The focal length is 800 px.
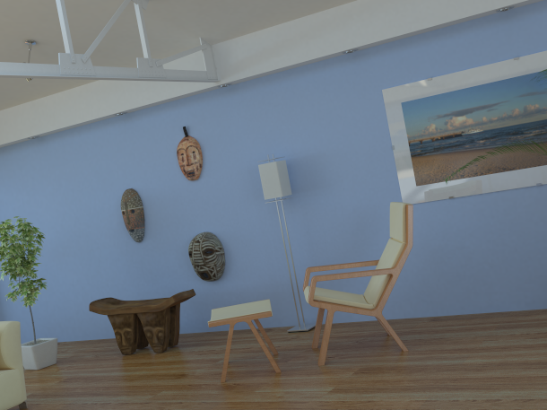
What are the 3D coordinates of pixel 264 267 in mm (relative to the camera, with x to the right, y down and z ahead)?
(-79, 561, 7134)

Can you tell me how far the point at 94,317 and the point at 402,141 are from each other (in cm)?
376

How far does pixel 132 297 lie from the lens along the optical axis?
25.9 ft

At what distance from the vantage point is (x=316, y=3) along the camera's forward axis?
20.5ft

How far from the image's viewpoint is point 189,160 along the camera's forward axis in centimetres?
731

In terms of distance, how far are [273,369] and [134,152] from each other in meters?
2.98

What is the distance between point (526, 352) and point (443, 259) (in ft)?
4.90

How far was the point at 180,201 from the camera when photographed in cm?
748

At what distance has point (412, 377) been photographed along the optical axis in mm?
4824

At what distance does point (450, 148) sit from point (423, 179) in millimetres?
322

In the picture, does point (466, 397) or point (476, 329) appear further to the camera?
point (476, 329)

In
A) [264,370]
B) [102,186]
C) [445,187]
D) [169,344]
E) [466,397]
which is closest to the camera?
[466,397]

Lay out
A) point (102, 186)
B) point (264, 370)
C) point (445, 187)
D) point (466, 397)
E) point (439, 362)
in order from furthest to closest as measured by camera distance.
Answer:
point (102, 186), point (445, 187), point (264, 370), point (439, 362), point (466, 397)

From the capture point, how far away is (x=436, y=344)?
554 centimetres

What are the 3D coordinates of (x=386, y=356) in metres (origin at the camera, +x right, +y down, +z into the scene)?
(0.75, 1.02, 5.43)

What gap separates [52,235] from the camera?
832 centimetres

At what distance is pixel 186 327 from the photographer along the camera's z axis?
7.62 metres

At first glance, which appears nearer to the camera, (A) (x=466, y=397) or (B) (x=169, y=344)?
(A) (x=466, y=397)

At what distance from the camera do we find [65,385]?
6.22m

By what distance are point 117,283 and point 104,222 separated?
0.63m

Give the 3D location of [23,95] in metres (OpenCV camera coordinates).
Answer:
(-2.51, -1.10, 7.84)

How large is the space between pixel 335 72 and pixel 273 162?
0.90 m
